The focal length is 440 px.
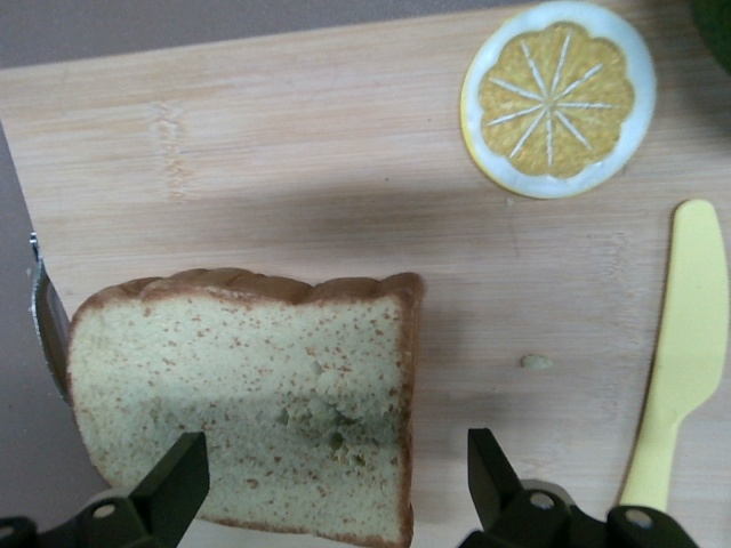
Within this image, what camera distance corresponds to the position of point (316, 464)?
0.579 feet

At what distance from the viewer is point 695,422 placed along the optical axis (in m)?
0.17

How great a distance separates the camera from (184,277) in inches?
6.73

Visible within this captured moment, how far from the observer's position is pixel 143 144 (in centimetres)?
16.6

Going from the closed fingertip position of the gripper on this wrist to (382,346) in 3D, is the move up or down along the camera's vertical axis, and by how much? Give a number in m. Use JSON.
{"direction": "up", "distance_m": 0.035}

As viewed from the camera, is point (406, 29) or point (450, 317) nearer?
point (406, 29)

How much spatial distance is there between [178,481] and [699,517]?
7.79 inches

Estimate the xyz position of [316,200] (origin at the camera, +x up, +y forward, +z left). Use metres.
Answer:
(0.028, 0.163, 0.019)

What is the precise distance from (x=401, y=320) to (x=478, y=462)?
5.1 centimetres

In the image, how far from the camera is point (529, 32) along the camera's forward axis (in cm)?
13.4

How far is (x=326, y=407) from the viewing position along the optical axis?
0.552 ft

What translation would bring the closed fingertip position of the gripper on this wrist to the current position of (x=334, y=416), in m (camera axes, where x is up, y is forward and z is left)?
(0.006, 0.005, 0.002)

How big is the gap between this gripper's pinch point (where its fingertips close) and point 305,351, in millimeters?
34

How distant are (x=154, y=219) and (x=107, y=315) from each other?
4.1cm

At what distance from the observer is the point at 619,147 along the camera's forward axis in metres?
0.14

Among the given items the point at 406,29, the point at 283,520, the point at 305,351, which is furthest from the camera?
the point at 283,520

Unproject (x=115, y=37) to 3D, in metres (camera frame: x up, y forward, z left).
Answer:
(0.088, 0.161, 0.093)

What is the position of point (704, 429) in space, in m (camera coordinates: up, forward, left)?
(-0.058, 0.165, -0.127)

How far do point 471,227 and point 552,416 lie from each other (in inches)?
3.26

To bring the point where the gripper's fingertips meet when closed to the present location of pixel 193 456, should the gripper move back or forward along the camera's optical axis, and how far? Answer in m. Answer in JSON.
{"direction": "back", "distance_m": 0.025}

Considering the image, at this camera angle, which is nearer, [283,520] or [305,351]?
[305,351]

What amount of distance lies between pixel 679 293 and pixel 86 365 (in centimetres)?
22.6

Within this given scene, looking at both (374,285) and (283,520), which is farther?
(283,520)

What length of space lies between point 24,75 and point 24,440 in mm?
178

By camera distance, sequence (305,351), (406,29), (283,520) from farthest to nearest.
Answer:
(283,520), (305,351), (406,29)

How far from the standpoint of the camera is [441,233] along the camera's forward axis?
0.16m

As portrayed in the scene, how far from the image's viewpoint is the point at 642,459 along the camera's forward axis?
0.17m
